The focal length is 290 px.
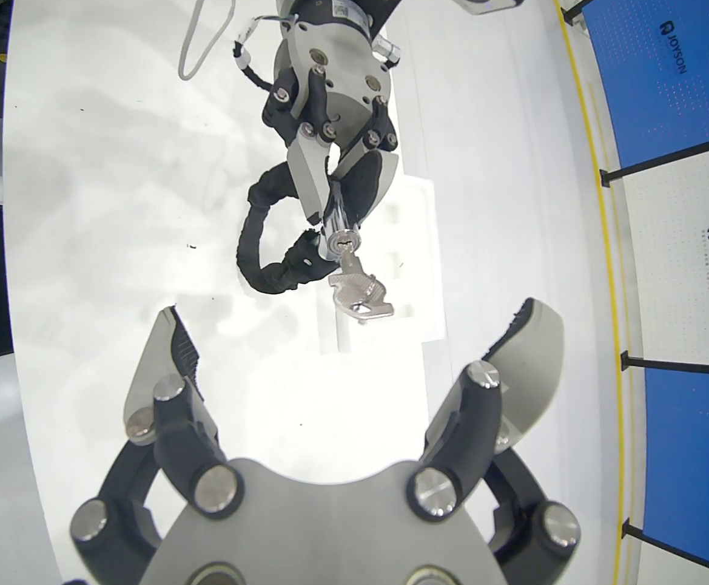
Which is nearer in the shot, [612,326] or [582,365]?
[582,365]

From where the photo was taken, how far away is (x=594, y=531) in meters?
1.993

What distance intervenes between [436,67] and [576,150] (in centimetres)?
137.5

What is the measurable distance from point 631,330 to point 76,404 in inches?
127.85

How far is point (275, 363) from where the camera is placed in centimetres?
44.5

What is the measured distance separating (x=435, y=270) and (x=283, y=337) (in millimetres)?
309

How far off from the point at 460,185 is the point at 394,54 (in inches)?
54.67

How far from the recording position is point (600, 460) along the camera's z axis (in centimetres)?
203.9

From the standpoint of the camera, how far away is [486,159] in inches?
62.86

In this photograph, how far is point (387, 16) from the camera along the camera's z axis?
193mm

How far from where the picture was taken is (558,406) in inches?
71.25

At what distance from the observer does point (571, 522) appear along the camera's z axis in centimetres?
6.6

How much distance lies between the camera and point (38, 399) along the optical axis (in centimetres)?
30.4

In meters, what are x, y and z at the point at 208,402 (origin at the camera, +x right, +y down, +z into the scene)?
(-0.209, 0.156, 0.398)

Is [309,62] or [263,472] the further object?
[309,62]

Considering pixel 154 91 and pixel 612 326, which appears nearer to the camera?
pixel 154 91

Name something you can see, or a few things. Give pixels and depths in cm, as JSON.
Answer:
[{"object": "keyhole", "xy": [343, 244], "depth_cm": 15.5}]

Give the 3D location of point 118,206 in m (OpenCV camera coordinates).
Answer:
(-0.308, -0.112, 0.349)
